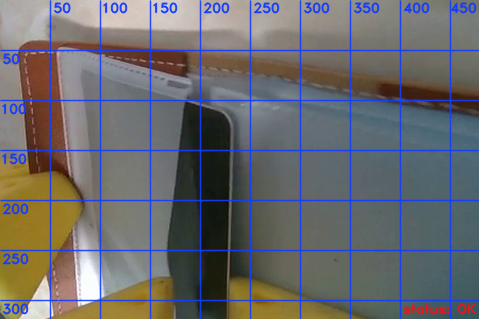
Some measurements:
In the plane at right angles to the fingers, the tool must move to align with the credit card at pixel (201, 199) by 0 cm to the left and 2 cm up.
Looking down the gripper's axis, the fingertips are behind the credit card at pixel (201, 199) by 1 cm.
